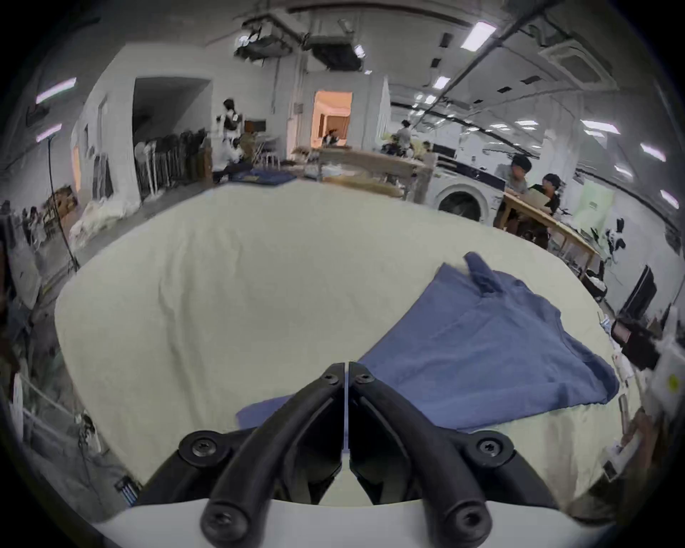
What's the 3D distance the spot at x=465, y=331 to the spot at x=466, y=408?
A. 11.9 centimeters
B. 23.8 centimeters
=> A. 11.9 centimeters
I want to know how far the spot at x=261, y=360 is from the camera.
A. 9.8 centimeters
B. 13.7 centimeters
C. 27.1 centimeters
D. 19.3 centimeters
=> D. 19.3 centimeters
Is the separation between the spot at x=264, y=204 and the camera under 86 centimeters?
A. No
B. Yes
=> B. Yes
